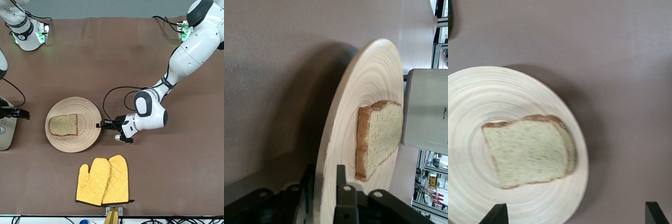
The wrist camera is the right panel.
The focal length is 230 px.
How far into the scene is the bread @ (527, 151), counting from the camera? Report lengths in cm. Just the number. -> 38.3
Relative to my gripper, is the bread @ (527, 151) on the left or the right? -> left
